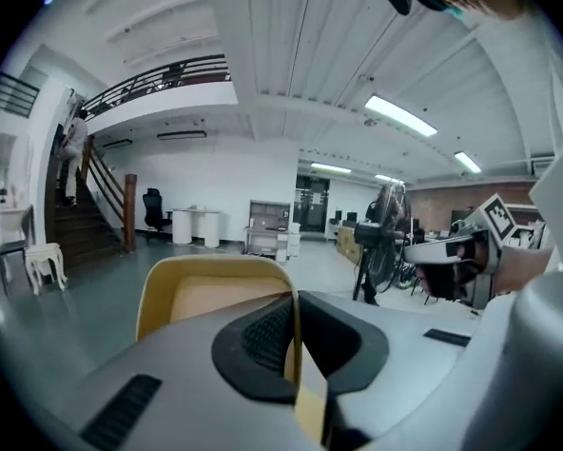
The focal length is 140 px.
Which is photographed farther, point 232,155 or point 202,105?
point 232,155

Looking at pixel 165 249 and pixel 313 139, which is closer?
pixel 165 249

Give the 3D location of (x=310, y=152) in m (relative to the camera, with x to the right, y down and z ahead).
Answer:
(0.855, -2.194, 3.978)

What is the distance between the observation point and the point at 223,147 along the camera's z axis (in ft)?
10.152

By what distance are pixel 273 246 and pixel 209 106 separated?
9.906 ft

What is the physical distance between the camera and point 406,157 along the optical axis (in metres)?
2.981

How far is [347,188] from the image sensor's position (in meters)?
5.372

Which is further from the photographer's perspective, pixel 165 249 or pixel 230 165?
pixel 230 165

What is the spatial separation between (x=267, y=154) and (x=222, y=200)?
60.30 inches

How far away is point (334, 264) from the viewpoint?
3244mm

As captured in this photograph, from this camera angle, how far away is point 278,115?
7.823 ft

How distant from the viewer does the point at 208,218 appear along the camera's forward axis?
2807mm

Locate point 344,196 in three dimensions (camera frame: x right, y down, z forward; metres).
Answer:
(2.530, -1.170, 5.379)

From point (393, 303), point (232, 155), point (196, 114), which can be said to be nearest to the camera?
point (393, 303)

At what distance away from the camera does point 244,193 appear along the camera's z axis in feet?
10.775

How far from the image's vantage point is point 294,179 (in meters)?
3.349

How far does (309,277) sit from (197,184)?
128.97 inches

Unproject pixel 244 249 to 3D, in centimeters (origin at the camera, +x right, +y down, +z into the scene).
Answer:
(-78.2, 51.7, 300.6)

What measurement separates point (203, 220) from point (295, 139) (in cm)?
299.2

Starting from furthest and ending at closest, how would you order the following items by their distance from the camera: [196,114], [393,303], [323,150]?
[323,150] > [196,114] > [393,303]

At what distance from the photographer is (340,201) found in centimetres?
538.9

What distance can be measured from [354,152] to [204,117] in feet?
12.629

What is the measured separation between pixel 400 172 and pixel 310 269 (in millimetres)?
4907
